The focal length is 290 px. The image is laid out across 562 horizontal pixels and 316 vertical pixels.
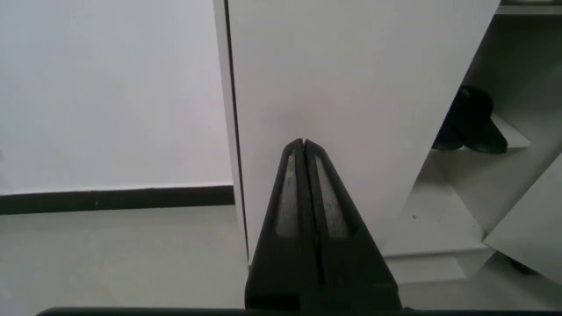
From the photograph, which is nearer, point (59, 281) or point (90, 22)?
point (90, 22)

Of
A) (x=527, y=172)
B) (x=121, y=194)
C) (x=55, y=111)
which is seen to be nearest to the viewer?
(x=527, y=172)

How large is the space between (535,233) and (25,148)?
97.6 centimetres

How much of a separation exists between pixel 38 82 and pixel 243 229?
469 mm

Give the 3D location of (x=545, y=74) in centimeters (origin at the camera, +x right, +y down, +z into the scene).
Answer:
(39.9, -13.2, 43.2)

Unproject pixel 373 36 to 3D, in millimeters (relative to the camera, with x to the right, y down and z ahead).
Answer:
(83, -111, 255)

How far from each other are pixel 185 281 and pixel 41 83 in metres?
0.470

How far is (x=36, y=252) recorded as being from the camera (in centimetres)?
65.7

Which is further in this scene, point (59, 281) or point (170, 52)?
point (59, 281)

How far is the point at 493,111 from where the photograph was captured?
1.745 feet

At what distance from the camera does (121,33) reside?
0.481 metres

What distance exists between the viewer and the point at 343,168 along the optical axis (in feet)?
1.172

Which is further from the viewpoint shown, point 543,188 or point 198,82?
point 198,82

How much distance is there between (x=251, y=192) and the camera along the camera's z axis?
0.367m

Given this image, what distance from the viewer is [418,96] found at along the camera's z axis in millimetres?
300

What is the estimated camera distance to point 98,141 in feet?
2.004

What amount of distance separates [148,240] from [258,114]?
53.3 cm

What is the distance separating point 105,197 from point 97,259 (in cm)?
14.2

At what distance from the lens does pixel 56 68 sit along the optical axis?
510 mm

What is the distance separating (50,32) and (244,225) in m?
0.450

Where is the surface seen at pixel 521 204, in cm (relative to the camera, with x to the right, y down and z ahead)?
(39.3, 7.0, 46.8)

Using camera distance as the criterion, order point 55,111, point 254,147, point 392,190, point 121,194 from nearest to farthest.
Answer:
point 254,147 → point 392,190 → point 55,111 → point 121,194

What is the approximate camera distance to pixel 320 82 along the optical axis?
27.9cm
